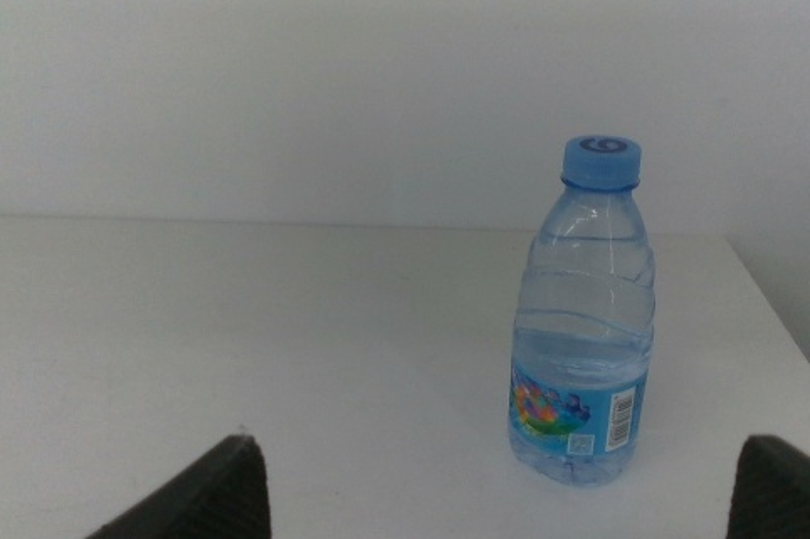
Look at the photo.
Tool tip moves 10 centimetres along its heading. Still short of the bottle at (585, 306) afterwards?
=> Yes
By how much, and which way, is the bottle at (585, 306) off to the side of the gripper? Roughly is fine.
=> Estimate: 2 inches to the right.
